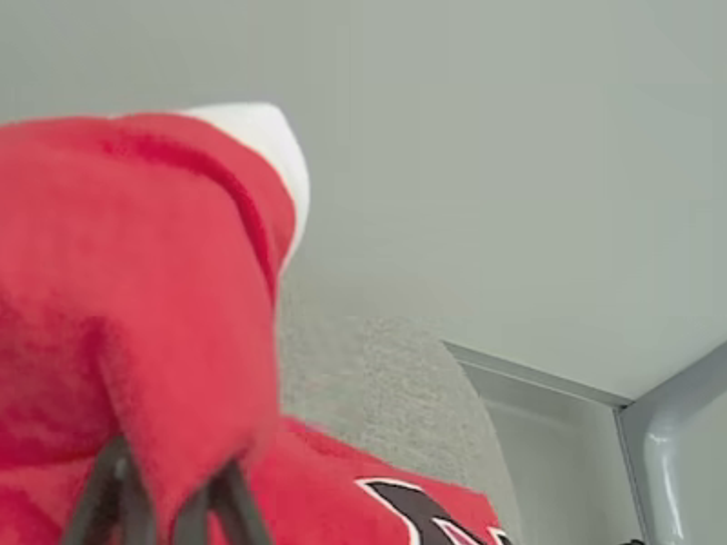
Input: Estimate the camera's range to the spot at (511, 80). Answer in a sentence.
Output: The spot at (511, 80) sits 24.6 inches from the camera.
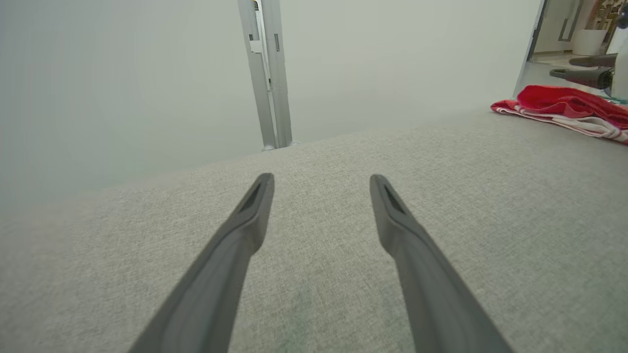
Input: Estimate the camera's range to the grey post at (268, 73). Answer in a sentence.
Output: The grey post at (268, 73) sits 22.1 inches from the camera.
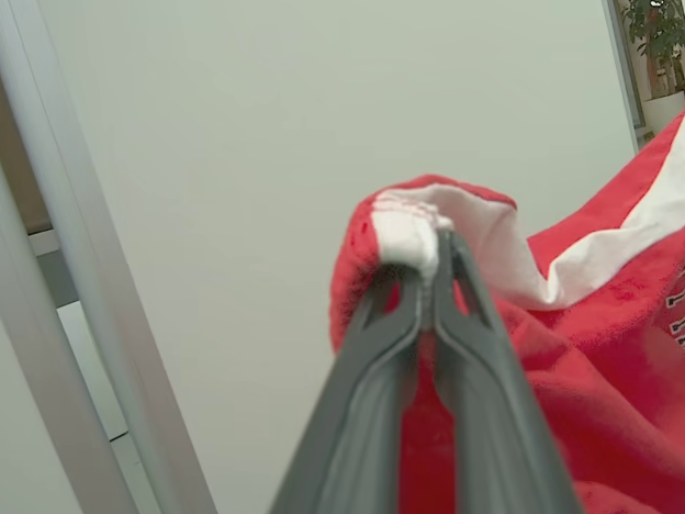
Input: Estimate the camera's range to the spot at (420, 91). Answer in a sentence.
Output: The spot at (420, 91) sits 23.6 inches from the camera.
